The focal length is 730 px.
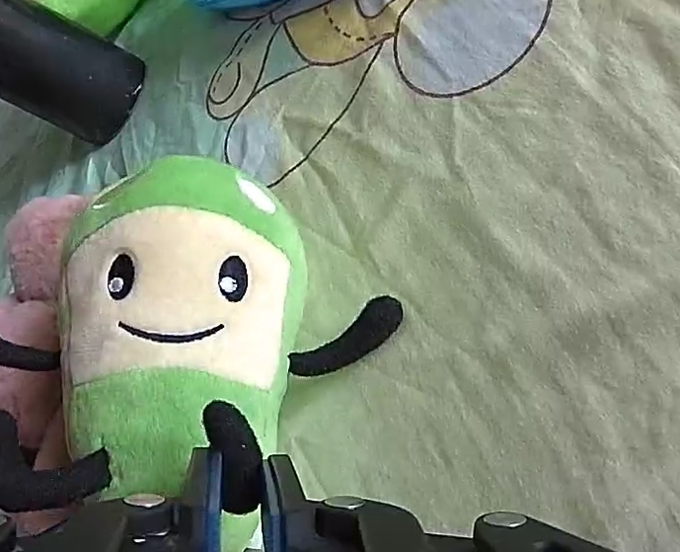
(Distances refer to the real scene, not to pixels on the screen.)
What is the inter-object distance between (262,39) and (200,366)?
200 mm

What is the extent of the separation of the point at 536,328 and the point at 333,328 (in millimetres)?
71

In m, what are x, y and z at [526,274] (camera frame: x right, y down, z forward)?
(0.050, -0.001, 0.192)

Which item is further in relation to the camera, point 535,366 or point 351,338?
point 351,338

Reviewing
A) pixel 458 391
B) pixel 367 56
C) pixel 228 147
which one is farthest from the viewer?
pixel 228 147

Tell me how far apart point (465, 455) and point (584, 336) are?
43mm

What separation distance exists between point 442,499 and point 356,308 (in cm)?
6.8

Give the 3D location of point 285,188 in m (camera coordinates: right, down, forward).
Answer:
(-0.020, -0.033, 0.274)

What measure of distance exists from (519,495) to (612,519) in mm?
26

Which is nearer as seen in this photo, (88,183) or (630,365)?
(630,365)

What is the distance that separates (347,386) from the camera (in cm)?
21.9

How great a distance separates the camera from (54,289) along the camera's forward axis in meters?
0.27

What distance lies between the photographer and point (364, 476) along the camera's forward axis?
0.20 m

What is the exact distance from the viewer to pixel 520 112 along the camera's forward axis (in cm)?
21.1

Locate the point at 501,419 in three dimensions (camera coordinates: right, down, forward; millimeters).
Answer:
(41, 36, 181)

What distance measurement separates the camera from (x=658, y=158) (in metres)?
0.18

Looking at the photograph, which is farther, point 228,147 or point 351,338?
point 228,147

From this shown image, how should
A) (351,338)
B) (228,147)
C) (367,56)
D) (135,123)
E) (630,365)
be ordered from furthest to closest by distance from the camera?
(135,123)
(228,147)
(367,56)
(351,338)
(630,365)

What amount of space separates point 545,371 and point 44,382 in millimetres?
174

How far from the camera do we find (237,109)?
316 millimetres

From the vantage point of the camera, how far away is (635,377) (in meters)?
0.16

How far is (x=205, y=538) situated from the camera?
0.289 feet

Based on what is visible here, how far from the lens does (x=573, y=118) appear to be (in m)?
0.20
